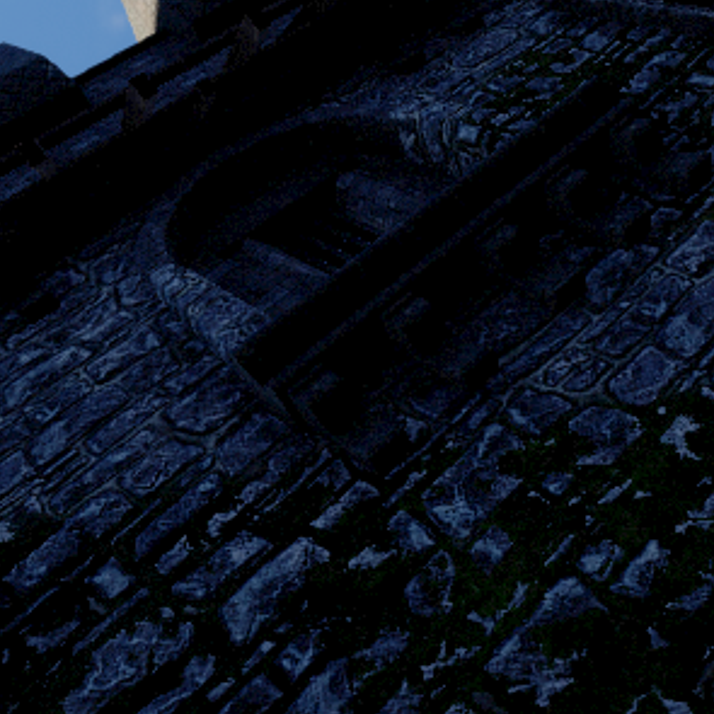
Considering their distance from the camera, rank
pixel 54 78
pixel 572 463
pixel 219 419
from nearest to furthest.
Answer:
pixel 572 463 < pixel 219 419 < pixel 54 78

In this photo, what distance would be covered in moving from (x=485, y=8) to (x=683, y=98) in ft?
12.6

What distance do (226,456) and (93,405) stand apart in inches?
62.1

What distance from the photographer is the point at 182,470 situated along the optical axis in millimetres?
6036

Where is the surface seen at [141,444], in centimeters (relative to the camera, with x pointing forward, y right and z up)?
(642, -158, -72)

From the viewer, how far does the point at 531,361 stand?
18.4 feet

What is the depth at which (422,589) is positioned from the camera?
453 centimetres

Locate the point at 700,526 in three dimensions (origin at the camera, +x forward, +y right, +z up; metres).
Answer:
(4.14, 2.00, -0.98)

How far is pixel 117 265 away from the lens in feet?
28.2

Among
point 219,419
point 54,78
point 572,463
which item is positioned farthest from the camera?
point 54,78

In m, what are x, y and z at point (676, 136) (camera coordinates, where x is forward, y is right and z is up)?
(7.12, 3.00, 2.05)

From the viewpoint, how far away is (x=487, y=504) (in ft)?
15.8

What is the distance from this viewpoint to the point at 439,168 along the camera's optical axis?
28.7ft

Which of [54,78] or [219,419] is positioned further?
[54,78]

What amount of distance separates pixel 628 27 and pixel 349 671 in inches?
311

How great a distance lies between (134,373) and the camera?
23.4ft

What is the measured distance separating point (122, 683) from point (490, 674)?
7.44 feet

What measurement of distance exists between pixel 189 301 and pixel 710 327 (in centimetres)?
441

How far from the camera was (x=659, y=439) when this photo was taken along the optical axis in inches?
185

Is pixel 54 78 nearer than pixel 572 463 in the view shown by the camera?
No

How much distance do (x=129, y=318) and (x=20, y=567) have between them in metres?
2.66

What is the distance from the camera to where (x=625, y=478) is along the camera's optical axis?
180 inches
